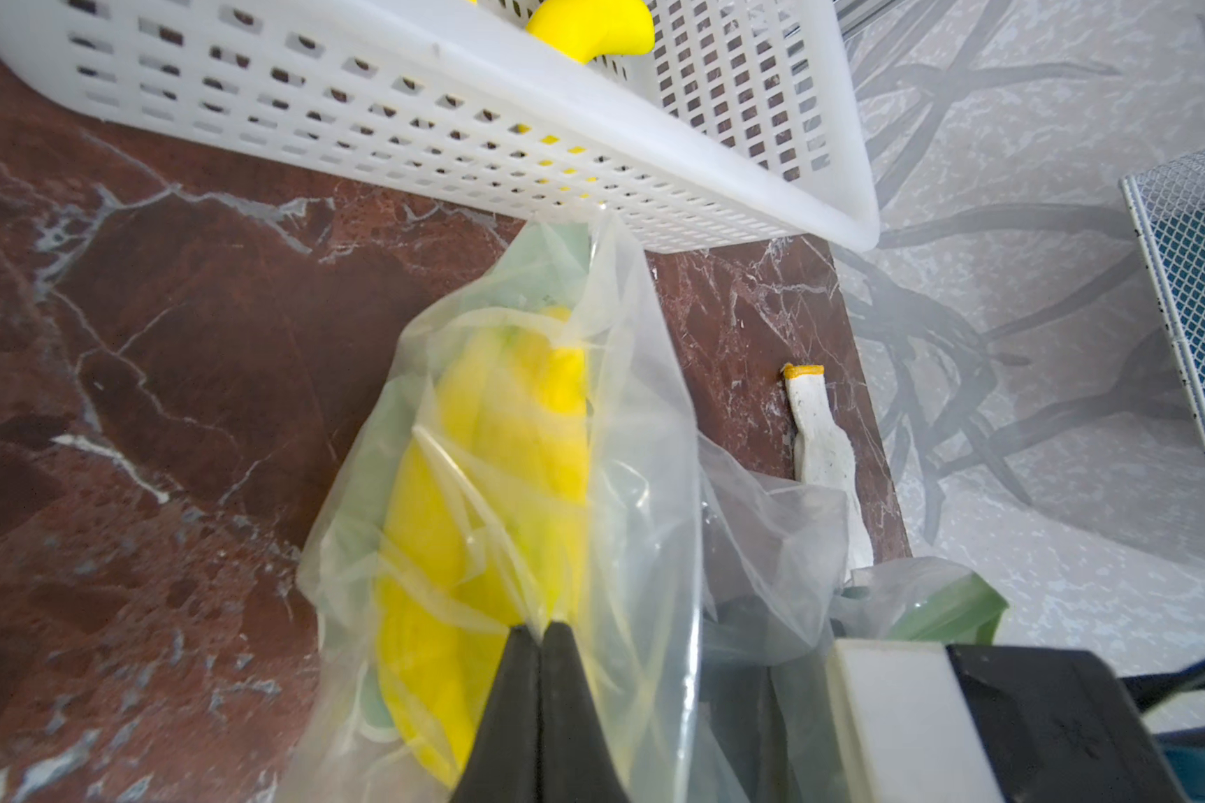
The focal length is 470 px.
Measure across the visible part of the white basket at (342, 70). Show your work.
Real size ≈ 31.5 cm
Edges: (70, 107), (855, 107)
Apparent size = 855 - 70 = 785 px
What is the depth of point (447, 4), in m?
0.08
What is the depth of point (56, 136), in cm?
12.3
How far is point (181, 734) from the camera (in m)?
0.12
